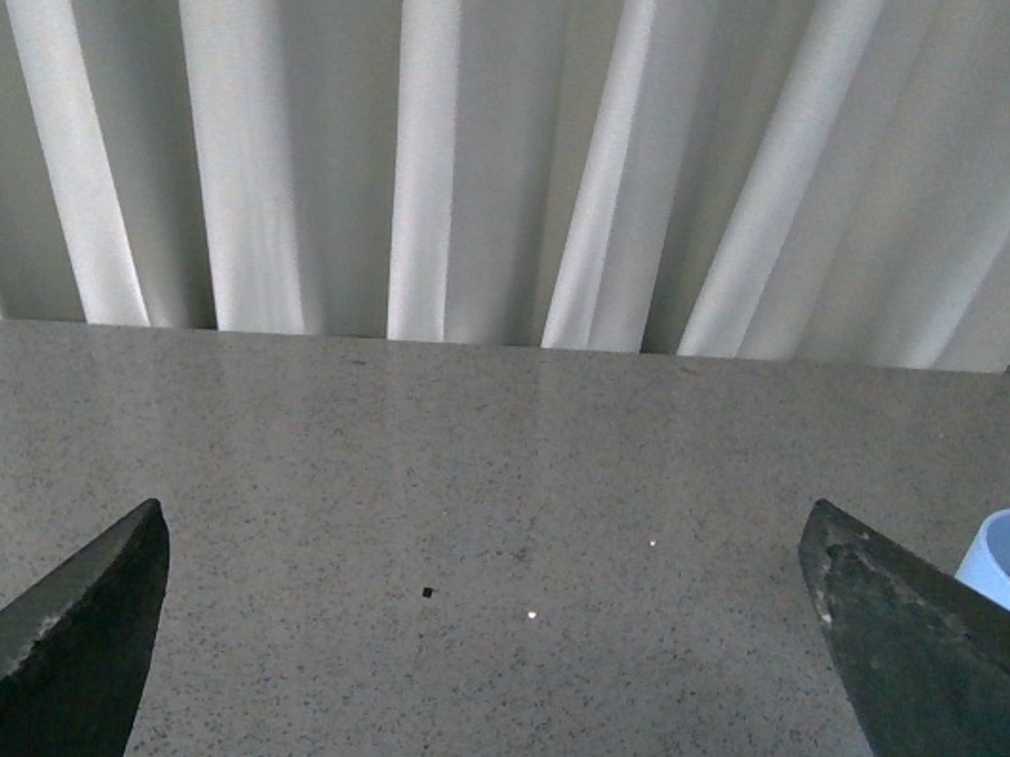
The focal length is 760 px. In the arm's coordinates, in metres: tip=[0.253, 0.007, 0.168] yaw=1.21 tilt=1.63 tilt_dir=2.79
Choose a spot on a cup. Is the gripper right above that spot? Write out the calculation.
Cup: pixel (988, 567)
Going straight down, the gripper lands: below the image
Error right in the image ≈ 0.239 m
Error up in the image ≈ 0.164 m
Image right, in the arm's axes = (cos(yaw), sin(yaw)) = (cos(1.21), sin(1.21)) = (0.353, 0.936)
Image up, in the arm's axes = (-sin(yaw), cos(yaw)) = (-0.936, 0.353)
Move = error right * image right + error up * image up = 0.239 * (0.353, 0.936) + 0.164 * (-0.936, 0.353) = (-0.069, 0.282) m
Target = tip + move = (0.253, 0.007) + (-0.069, 0.282) = (0.184, 0.289) m
Length of the move = sqrt((-0.069)^2 + 0.282^2) = 0.290 m
Lined up (within 0.02 m)? 0.290 >= 0.02, so no
